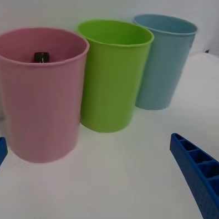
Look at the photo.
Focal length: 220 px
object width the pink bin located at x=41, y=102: 142 millimeters
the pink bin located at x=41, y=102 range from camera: 349 millimeters
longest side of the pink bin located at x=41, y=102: 267 millimeters
